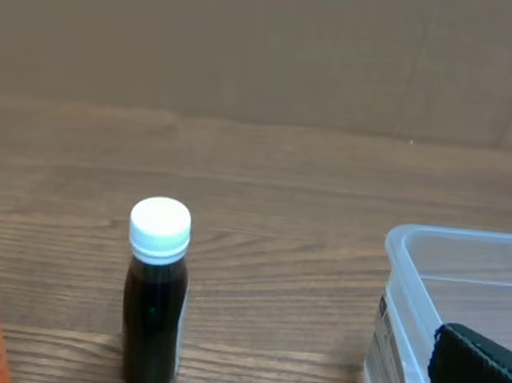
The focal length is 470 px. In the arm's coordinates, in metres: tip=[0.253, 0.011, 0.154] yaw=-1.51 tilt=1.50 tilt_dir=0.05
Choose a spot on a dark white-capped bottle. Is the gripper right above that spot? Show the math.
Dark white-capped bottle: pixel (159, 217)
Going straight down, the gripper lands: below the image
Gap right in the image ≈ -0.017 m
Gap up in the image ≈ 0.118 m
Image right, in the arm's axes = (cos(yaw), sin(yaw)) = (cos(-1.51), sin(-1.51)) = (0.061, -0.998)
Image up, in the arm's axes = (-sin(yaw), cos(yaw)) = (0.998, 0.061)
Move = gap right × image right + gap up × image up = -0.017 × (0.061, -0.998) + 0.118 × (0.998, 0.061) = (0.117, 0.024) m
Target = tip + move = (0.253, 0.011) + (0.117, 0.024) = (0.370, 0.035) m
Length of the move = √(0.117² + 0.024²) = 0.119 m
Lined up (within 0.02 m)? 0.119 ≥ 0.02, so no
